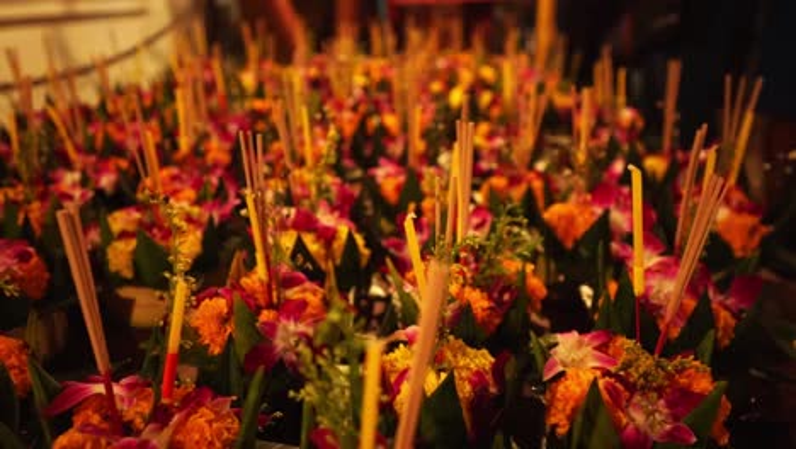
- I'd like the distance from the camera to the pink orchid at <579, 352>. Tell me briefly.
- Roughly 948 millimeters from the viewpoint.
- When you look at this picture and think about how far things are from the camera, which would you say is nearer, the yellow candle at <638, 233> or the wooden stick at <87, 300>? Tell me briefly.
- the wooden stick
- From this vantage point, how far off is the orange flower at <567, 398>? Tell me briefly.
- Its depth is about 904 millimeters.
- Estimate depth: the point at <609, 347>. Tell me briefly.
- Looks like 961 millimeters.
